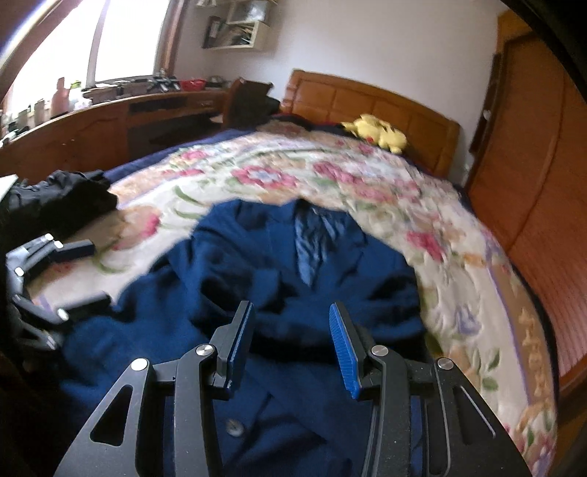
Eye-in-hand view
- pixel column 266, row 72 depth estimate: 154.5 centimeters
- camera-to-pixel column 229, row 227 distance: 39.7 centimeters
- greater camera distance (pixel column 253, row 144, pixel column 320, row 65): pixel column 320, row 65
- pixel column 240, row 85 depth from viewpoint: 97.7 centimeters
- pixel column 411, row 316 distance from lens: 29.0 centimeters
- pixel column 229, row 227 distance from pixel column 227, row 300: 17.0 centimeters
